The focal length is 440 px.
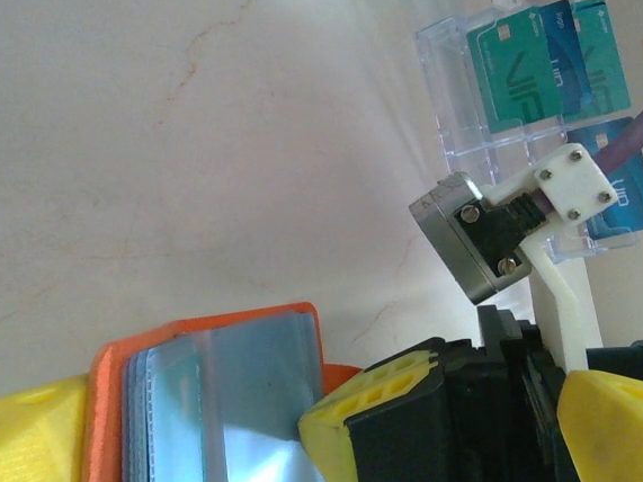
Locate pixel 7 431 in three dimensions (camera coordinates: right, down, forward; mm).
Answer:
(-48, 29, 69)

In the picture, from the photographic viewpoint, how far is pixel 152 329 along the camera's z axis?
15.5cm

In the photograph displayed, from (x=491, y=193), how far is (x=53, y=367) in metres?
0.142

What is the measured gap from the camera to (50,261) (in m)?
0.136

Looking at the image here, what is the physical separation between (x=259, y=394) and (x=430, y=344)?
7.4cm

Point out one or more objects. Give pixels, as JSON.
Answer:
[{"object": "clear stand", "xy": [447, 68]}]

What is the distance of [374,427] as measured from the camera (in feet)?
0.482

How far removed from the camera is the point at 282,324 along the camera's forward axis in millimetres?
189

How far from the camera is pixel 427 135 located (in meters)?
0.323

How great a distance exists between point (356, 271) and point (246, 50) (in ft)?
0.409

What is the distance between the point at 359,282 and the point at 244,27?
0.462ft

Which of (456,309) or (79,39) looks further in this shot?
(456,309)

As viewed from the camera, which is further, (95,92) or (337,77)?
(337,77)

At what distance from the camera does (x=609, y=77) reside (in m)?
0.325

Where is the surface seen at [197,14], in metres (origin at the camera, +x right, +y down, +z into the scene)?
(-0.054, -0.100, 0.191)

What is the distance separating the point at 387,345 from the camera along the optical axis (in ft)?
0.814

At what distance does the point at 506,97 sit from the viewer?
0.340 m

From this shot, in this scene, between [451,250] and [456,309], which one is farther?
[456,309]
